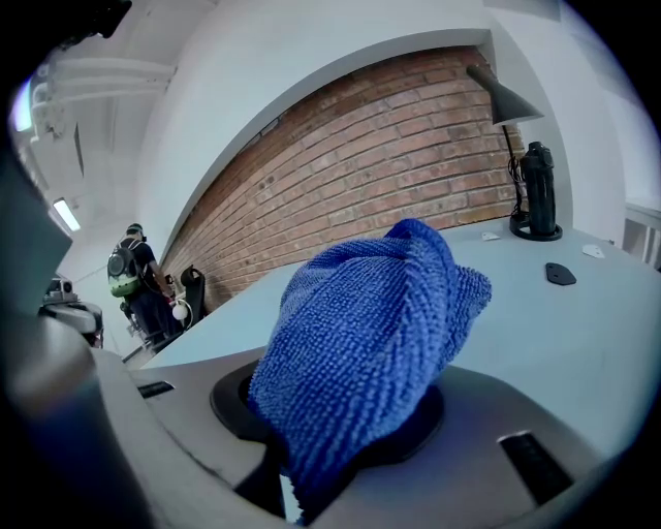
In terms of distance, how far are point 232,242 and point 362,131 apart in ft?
3.32

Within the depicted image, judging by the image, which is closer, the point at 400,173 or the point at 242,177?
the point at 400,173

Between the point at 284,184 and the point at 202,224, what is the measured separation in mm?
961

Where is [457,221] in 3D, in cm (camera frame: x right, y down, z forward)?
(45.4, -15.1, 46.0)

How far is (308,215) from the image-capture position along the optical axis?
684mm

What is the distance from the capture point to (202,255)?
1276 millimetres

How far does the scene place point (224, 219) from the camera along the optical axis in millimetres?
935

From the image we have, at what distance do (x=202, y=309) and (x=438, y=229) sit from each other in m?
1.60

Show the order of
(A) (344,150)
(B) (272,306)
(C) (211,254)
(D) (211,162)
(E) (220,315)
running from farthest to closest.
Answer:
(C) (211,254)
(D) (211,162)
(A) (344,150)
(E) (220,315)
(B) (272,306)

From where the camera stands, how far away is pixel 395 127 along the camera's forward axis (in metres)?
0.42

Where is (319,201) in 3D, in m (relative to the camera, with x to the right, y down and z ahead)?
(-0.047, -0.263, 0.639)

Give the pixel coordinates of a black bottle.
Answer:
(537, 191)

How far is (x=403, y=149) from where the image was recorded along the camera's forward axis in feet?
1.44

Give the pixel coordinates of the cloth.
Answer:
[363,340]

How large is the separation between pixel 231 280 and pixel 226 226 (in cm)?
47.5

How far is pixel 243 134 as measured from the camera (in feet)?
1.72

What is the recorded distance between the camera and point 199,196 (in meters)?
0.89

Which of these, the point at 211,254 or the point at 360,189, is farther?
the point at 211,254

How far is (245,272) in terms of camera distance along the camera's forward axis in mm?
1051
